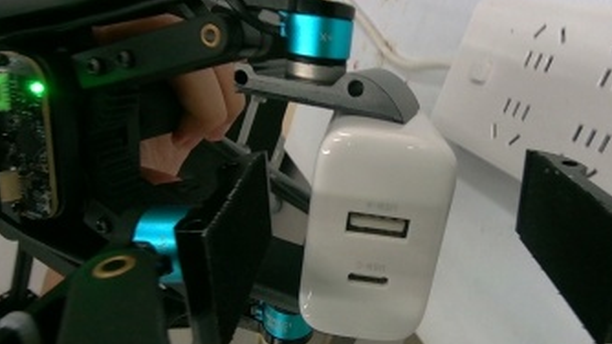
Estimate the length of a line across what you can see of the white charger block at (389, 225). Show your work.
Actual size ≈ 2.2 cm
Opposite edges: (310, 215), (441, 232)
Size in pixels = √((441 - 310)² + (232 - 215)²) = 132 px
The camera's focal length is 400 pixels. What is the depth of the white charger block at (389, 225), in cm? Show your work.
Distance from the camera = focal length · actual size / size in pixels = 400 · 2.2 / 132 = 6.7 cm
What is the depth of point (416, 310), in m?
0.070
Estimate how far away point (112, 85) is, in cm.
8.8
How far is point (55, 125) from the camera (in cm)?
9.0
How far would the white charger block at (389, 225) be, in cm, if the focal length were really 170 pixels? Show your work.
Distance from the camera = focal length · actual size / size in pixels = 170 · 2.2 / 132 = 2.8 cm
